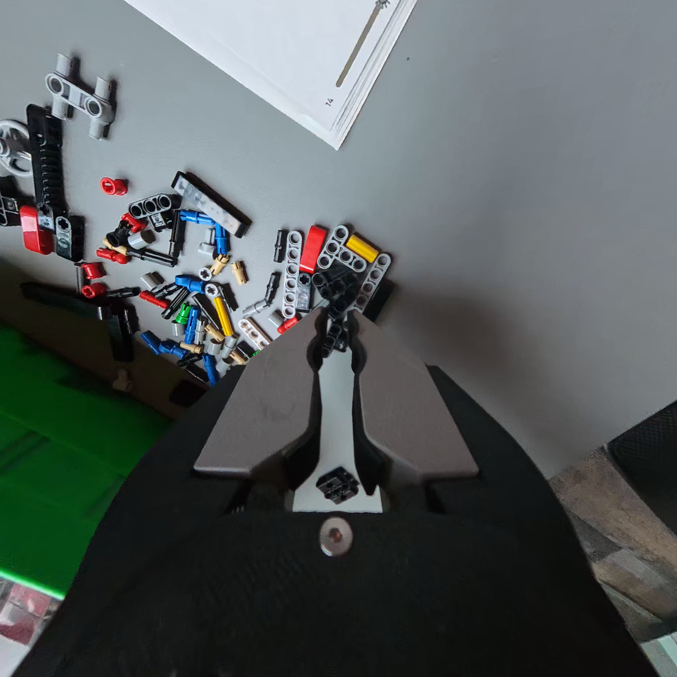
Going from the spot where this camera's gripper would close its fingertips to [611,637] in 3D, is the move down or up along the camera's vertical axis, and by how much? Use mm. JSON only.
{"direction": "down", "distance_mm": 60}

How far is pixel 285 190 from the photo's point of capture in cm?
14.1

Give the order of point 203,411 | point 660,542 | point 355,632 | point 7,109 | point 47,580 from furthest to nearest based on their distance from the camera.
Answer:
point 660,542, point 7,109, point 47,580, point 203,411, point 355,632

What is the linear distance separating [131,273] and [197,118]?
8.8cm

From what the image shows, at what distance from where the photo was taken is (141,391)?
0.193m

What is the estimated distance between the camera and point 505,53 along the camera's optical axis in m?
0.117

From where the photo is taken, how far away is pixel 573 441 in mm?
195

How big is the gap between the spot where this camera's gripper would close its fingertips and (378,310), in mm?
23

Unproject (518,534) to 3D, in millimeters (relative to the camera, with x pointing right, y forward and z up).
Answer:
(34, 54, -37)

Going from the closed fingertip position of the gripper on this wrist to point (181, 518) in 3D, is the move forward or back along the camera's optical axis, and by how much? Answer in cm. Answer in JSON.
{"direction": "back", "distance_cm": 9.7}

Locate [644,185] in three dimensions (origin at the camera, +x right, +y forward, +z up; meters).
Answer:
(0.143, 0.133, 0.072)

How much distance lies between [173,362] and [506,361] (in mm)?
210

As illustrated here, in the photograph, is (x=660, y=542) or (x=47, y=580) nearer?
(x=47, y=580)

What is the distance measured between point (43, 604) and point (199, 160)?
0.250 meters

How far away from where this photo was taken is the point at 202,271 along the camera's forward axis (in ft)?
0.511

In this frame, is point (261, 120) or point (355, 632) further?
point (261, 120)

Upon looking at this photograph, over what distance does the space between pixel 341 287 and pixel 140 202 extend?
0.107 meters

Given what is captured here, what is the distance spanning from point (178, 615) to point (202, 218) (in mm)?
150

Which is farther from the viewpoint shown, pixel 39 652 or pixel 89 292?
pixel 89 292

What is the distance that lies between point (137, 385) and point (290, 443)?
0.174 metres

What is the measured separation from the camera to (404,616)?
41 millimetres

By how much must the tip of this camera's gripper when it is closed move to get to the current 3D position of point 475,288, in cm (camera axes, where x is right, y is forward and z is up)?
(7.6, 0.4, 1.2)

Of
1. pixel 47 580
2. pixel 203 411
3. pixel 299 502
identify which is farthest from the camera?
pixel 299 502

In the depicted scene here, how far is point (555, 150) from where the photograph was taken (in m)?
0.129

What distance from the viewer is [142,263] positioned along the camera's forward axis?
15.8cm

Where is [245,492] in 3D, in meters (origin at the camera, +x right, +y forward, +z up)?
(-0.020, 0.062, -0.033)

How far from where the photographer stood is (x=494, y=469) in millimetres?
64
